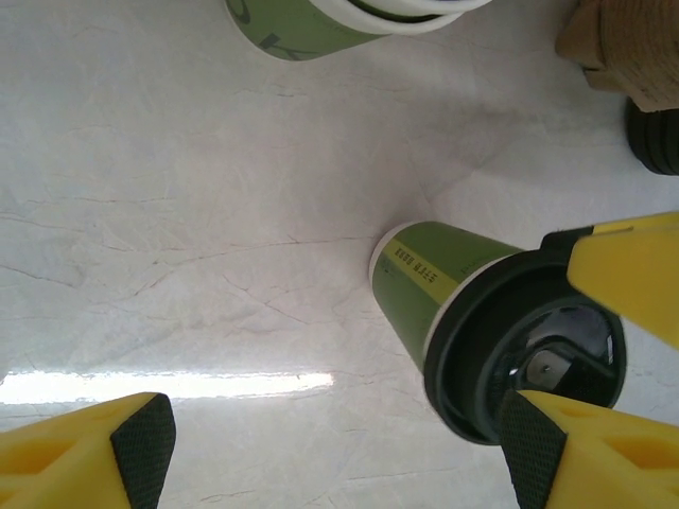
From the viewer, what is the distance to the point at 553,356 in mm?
157

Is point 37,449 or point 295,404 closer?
point 37,449

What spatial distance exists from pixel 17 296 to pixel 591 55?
346mm

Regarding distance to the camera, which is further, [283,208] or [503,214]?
[503,214]

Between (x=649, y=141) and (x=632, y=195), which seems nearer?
(x=649, y=141)

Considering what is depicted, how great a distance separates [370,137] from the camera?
0.807 feet

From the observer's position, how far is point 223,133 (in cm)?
21.2

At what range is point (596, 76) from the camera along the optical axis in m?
0.30

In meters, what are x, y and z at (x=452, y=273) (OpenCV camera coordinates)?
(0.050, 0.007, 0.176)

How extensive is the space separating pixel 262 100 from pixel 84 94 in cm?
8.2

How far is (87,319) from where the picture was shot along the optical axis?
0.667ft

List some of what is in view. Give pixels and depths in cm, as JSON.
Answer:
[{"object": "takeout coffee", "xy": [477, 317], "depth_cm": 15.7}]

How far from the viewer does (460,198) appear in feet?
0.93

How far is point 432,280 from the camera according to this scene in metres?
0.18

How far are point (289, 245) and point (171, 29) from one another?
0.12 metres

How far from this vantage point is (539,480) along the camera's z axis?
78 millimetres

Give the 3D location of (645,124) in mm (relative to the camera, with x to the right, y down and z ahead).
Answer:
(240, -101, 317)

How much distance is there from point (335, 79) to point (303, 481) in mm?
254
